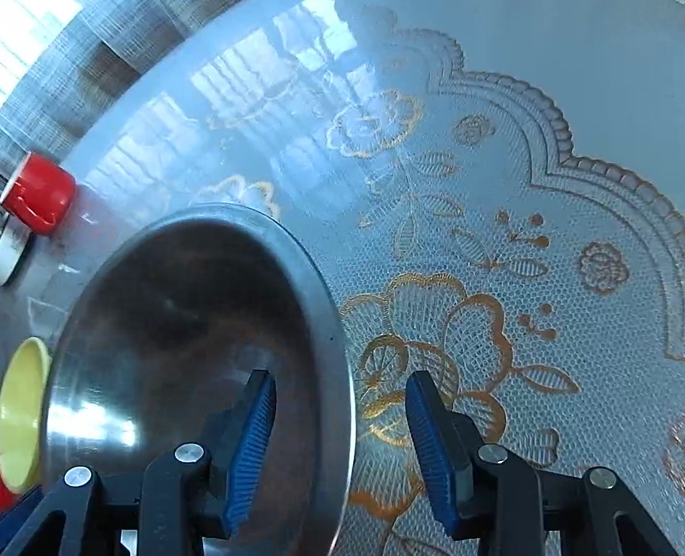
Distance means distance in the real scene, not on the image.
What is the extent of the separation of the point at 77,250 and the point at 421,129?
33.2cm

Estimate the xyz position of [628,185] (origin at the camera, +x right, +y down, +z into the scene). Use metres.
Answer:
(0.116, -0.037, 0.121)

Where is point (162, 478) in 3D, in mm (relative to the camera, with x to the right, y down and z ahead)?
(-37, 42, 65)

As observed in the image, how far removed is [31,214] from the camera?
0.34 m

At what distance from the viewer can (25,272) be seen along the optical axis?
38.4cm

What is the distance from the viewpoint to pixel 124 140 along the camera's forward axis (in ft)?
1.25

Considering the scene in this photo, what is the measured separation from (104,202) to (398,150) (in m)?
0.30

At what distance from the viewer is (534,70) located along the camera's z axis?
0.17 meters

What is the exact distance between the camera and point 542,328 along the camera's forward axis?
0.12 metres

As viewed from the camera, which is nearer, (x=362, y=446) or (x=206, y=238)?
(x=362, y=446)

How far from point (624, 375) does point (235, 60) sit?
40.1cm

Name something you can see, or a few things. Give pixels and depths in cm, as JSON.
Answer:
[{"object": "worktop", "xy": [630, 140], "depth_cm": 12.7}]

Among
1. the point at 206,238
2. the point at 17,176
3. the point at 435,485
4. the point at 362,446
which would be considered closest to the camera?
the point at 435,485

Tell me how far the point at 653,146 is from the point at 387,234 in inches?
5.17

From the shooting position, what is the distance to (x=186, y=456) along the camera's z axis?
0.240ft

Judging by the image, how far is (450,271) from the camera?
0.465ft

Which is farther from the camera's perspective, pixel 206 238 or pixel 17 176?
pixel 17 176

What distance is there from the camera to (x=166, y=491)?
61 mm
